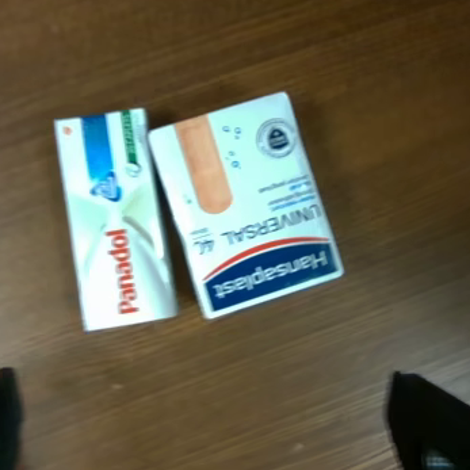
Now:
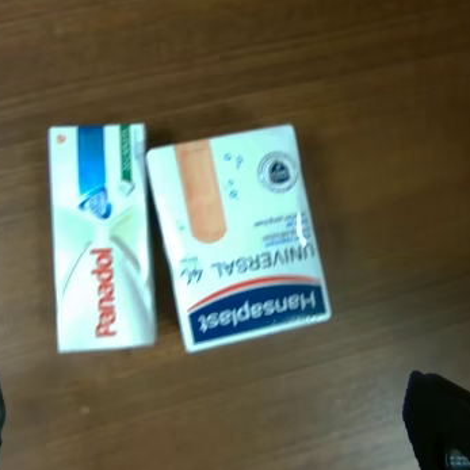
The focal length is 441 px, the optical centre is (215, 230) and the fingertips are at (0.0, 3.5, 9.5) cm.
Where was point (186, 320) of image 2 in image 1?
[202, 289]
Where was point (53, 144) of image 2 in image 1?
[60, 136]
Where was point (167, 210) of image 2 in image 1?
[173, 186]
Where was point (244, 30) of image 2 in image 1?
[232, 6]
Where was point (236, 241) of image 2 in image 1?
[242, 209]
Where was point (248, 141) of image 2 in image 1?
[244, 112]
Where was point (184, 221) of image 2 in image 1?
[191, 195]
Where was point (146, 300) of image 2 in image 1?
[163, 274]
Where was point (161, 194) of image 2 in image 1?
[166, 171]
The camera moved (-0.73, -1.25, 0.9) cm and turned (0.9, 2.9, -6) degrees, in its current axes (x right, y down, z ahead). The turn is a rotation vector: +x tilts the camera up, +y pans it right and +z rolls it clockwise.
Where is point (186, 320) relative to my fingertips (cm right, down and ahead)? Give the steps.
In image 1: (202, 289)
Lens distortion: small
With the camera's turn undone = (202, 289) rotated by (-0.9, -2.9, 6) degrees = (173, 293)
Disparity in y = 293 - 320 = -27 px
Pixels from centre = 293 - 230 = 63 px
Depth = (focal length * move down - pixels from centre * move ahead) / disparity = (441 * (-1.25) - 63 * 0.9) / (-27) = (-551.25 - 56.7) / (-27) = -607.95 / (-27) = 22.5 cm
Right of the camera = (x - centre x) * depth / focal length = (186 - 215) * 22.5 / 441 = -1.5 cm
Down from the camera = (y - centre y) * depth / focal length = (320 - 230) * 22.5 / 441 = 4.6 cm
From the fingertips = (right, down, depth) - fingertips = (-1.5, 4.6, 22.5) - (0.0, 3.5, 9.5) = (-1.5, 1.1, 13.0) cm
Would closing now pinch that exact spot? no
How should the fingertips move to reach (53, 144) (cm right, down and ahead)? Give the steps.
In image 1: (60, 136)
Lens distortion: small
With the camera's turn undone = (60, 136) rotated by (-0.9, -2.9, 6) degrees = (46, 124)
Disparity in y = 124 - 144 = -20 px
Pixels from centre = 124 - 230 = -106 px
Depth = (focal length * move down - pixels from centre * move ahead) / disparity = (441 * (-1.25) - (-106) * 0.9) / (-20) = (-551.25 - (-95.4)) / (-20) = -455.85 / (-20) = 22.8 cm
Right of the camera = (x - centre x) * depth / focal length = (53 - 215) * 22.8 / 441 = -8.4 cm
Down from the camera = (y - centre y) * depth / focal length = (144 - 230) * 22.8 / 441 = -4.4 cm
From the fingertips = (right, down, depth) - fingertips = (-8.4, -4.4, 22.8) - (0.0, 3.5, 9.5) = (-8.4, -7.9, 13.3) cm
Would closing now pinch that exact spot? no
